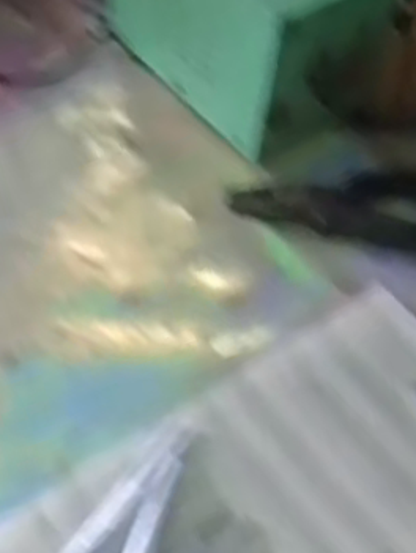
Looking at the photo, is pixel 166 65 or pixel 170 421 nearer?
pixel 170 421

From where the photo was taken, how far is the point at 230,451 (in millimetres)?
463

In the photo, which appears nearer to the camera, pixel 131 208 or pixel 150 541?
pixel 150 541

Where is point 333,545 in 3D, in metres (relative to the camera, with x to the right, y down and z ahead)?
(0.058, 0.124, 0.435)

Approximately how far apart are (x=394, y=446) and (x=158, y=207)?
0.199 metres

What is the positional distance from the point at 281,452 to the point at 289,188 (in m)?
0.167

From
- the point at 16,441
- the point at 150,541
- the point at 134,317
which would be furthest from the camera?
the point at 134,317

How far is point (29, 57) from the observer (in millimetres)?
663

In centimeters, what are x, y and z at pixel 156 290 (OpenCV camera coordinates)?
(-2.8, 0.8, 53.2)

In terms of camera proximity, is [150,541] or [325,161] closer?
[150,541]

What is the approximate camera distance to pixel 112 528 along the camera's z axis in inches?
16.86

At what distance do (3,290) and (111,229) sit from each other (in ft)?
0.229

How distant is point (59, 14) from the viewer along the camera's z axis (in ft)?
2.232

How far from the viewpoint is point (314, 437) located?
470 mm

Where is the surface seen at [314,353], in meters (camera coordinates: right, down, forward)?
(0.055, 0.040, 0.499)

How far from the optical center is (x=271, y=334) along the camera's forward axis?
1.659 feet

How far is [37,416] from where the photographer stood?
478mm

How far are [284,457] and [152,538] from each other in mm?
78

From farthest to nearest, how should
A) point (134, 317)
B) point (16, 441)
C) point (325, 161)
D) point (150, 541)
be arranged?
point (325, 161) → point (134, 317) → point (16, 441) → point (150, 541)

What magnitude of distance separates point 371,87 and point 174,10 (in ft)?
0.422

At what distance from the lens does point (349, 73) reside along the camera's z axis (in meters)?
0.604

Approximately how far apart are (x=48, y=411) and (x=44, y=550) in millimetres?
76

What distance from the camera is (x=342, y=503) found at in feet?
1.473
